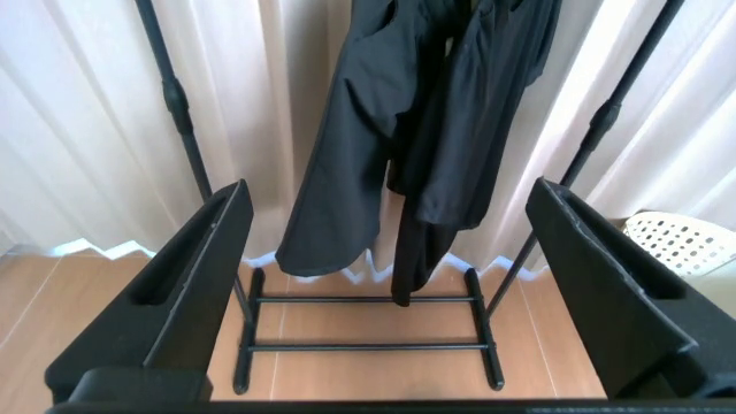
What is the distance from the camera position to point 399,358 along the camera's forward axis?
1.175 metres

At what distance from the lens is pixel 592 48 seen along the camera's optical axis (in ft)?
2.436

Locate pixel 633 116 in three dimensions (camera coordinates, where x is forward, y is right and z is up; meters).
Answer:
(0.881, 0.640, 0.215)

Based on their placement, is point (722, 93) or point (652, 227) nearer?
point (722, 93)

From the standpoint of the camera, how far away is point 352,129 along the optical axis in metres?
0.506

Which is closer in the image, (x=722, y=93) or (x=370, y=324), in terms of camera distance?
(x=722, y=93)

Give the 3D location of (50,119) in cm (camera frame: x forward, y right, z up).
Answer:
(92.7, -78.4, 22.0)

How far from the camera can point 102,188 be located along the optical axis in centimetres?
111.6

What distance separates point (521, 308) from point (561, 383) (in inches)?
10.39

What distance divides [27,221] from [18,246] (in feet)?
0.502

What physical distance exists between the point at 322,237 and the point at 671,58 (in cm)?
81.4

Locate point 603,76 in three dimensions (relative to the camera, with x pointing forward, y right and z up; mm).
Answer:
(774, 500, 273)

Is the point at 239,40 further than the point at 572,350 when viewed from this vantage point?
No

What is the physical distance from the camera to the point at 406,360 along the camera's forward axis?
46.08 inches

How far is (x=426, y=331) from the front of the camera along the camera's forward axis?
123.8cm

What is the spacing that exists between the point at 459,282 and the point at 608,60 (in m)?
0.859

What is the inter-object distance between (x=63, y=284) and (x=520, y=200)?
1506mm

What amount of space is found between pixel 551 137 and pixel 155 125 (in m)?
0.995

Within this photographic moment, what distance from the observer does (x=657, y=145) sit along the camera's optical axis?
2.903ft

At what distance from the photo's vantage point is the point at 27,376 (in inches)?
41.17

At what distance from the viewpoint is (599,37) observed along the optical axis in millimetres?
729
